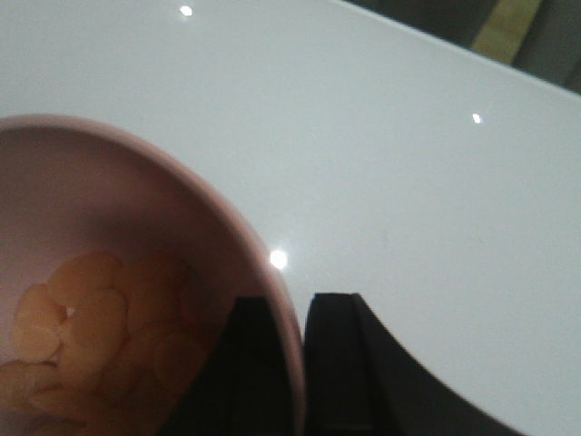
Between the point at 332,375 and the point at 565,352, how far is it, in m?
0.347m
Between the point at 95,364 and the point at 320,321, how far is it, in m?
0.088m
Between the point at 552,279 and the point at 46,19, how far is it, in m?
0.580m
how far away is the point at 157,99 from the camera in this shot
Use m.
0.457m
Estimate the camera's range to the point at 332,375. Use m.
0.088m
